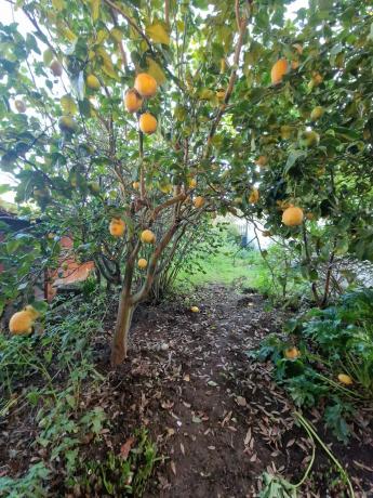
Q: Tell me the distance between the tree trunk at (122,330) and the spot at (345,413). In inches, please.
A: About 53.8 in
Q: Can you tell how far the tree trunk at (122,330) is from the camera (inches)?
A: About 74.2 in
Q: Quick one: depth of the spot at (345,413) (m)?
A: About 1.627 m
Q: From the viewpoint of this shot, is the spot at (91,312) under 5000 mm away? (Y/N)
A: Y
